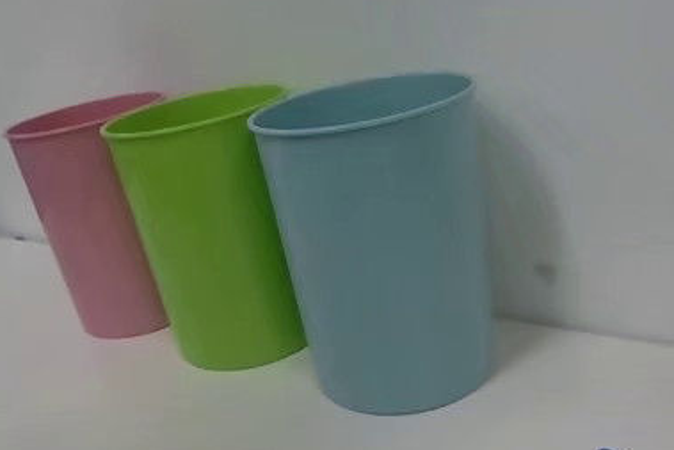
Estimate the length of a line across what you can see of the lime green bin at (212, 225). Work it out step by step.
Actual size ~ 26.5 cm
Edge pixels: (193, 95), (214, 370)
Apparent size = sqrt((214 - 193)**2 + (370 - 95)**2) = 276 px
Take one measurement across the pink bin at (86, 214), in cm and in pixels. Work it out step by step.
Actual size ~ 25.5 cm
Edge pixels: (84, 103), (89, 332)
Apparent size = sqrt((89 - 84)**2 + (332 - 103)**2) = 229 px
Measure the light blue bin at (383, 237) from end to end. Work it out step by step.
Actual size ~ 26.6 cm
Edge pixels: (357, 83), (412, 413)
Apparent size = sqrt((412 - 357)**2 + (413 - 83)**2) = 335 px
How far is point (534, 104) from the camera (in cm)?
52.6
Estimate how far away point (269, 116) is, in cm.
53.5
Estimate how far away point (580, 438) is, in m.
0.464
